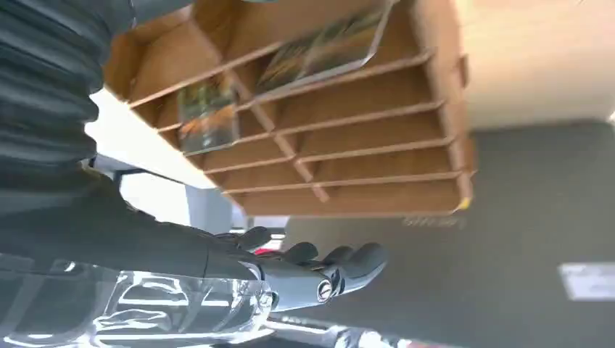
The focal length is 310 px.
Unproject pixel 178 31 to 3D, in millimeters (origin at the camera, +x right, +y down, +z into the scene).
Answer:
(-88, -98, 210)

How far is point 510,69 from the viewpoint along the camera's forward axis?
0.272 meters

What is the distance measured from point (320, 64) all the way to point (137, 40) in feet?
0.591

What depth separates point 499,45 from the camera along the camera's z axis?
9.59 inches

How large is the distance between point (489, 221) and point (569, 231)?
64mm

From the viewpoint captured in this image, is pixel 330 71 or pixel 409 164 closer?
pixel 330 71

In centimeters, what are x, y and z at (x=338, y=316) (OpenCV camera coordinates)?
(2.9, 13.4, 29.9)

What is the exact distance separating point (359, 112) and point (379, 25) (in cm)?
6.2

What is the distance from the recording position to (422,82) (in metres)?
0.156

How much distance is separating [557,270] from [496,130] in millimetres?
175

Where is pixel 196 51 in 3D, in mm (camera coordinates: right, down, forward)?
(-67, -74, 186)

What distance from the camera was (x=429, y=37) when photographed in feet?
0.409

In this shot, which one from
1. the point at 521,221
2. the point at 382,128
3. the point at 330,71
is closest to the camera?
the point at 330,71

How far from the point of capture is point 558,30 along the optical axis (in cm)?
22.6

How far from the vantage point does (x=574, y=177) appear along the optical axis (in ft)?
1.009

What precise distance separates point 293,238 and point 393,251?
0.390ft

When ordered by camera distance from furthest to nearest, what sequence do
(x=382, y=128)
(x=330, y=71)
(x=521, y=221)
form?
(x=521, y=221) > (x=382, y=128) > (x=330, y=71)

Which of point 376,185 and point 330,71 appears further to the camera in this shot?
point 376,185

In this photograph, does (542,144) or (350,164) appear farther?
(542,144)

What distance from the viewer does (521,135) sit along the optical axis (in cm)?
35.8

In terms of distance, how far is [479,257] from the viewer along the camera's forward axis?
293 mm

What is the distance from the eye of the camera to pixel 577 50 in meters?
0.244

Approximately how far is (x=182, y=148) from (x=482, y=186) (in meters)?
0.299
